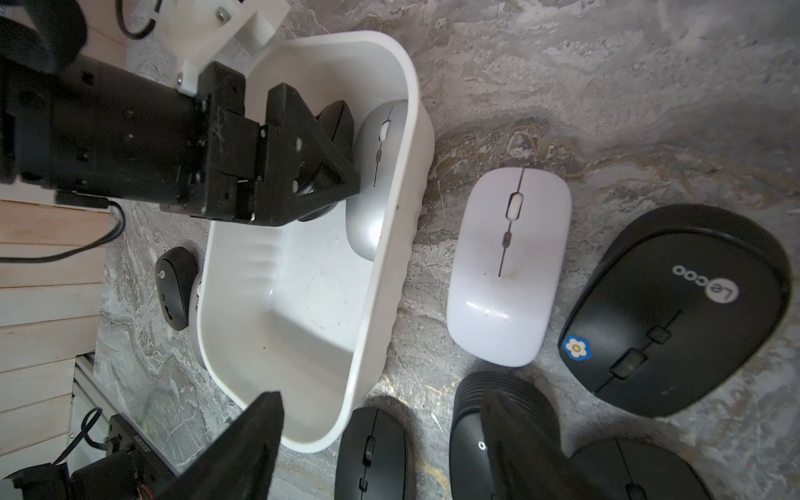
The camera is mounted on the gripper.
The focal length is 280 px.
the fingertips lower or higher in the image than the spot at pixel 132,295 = lower
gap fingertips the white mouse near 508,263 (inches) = 4
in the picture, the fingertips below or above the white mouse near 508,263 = below
